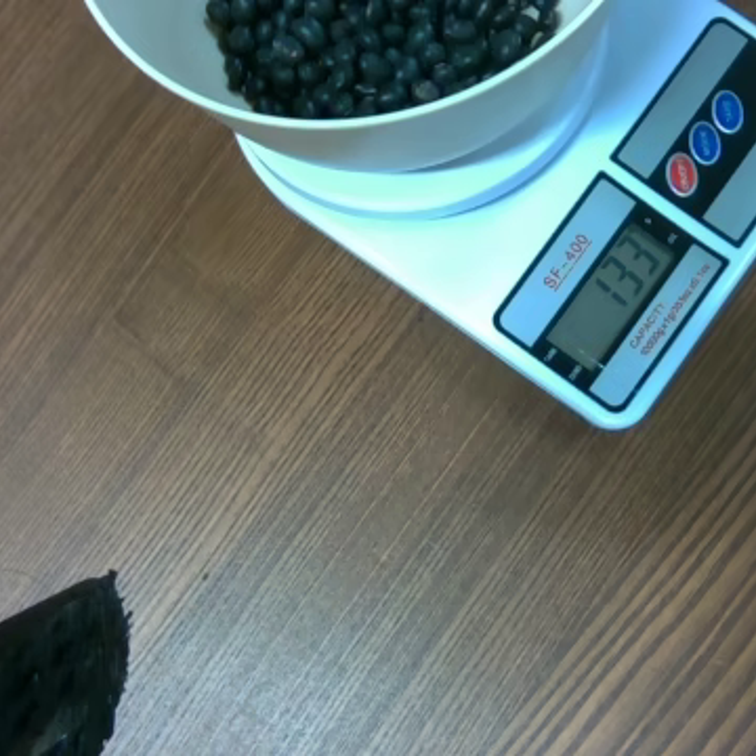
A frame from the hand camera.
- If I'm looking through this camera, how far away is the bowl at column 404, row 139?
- Approx. 0.179 metres
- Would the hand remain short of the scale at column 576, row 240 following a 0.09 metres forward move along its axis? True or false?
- True
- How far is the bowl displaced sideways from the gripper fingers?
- Left by 0.014 metres
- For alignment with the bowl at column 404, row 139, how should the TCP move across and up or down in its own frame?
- Left by 0.014 metres / up by 0.050 metres
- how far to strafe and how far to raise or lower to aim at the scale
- Right by 0.041 metres / up by 0.011 metres
